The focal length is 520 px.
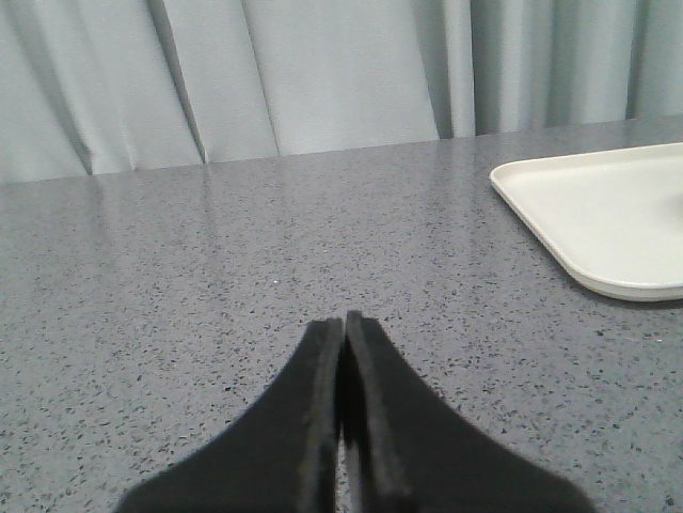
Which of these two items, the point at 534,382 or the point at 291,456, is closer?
the point at 291,456

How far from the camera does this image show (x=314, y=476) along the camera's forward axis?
6.4cm

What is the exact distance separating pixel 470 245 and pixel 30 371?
0.870 feet

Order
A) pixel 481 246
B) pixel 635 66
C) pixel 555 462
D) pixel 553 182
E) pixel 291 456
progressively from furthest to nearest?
pixel 635 66
pixel 553 182
pixel 481 246
pixel 555 462
pixel 291 456

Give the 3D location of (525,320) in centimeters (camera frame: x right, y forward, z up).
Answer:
(9.2, 26.5, -4.4)

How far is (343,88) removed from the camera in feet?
1.93

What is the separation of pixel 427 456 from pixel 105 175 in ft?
2.10

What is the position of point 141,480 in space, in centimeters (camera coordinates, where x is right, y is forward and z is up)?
(-7.6, 19.9, -9.3)

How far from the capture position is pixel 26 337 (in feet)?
1.00

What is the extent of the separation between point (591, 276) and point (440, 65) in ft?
1.26

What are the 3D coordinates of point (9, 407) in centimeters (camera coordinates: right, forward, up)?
(-15.6, 24.7, -8.2)

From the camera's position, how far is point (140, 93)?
0.58m

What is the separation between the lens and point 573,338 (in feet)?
0.81

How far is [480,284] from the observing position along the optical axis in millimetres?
301

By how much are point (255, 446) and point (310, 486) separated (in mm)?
10

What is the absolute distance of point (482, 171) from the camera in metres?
0.49

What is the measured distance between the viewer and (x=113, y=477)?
0.20m

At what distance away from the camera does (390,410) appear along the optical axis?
77 mm

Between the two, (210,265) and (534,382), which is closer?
(534,382)

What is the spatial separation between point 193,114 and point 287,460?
0.59 meters

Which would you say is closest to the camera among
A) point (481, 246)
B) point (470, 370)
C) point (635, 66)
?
point (470, 370)

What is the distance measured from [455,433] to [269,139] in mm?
566

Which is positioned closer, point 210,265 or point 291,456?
point 291,456
